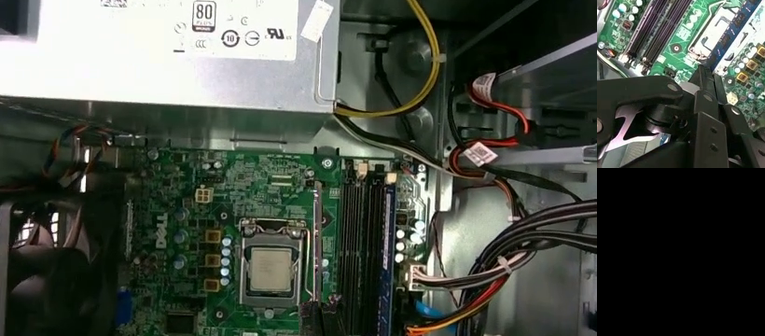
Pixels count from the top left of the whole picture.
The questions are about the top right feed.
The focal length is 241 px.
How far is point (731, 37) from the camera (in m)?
0.179
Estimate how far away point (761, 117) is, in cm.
31.4
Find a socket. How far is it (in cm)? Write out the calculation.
Location: (713, 20)
Opposite edges: (697, 54), (730, 7)
Apparent size = √((730 - 697)² + (54 - 7)²) = 57 px
Actual size ≈ 6.0 cm
Distance from the camera = focal length × actual size / apparent size = 241 × 6.0 / 57 = 25.4 cm
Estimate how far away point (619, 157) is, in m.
0.309
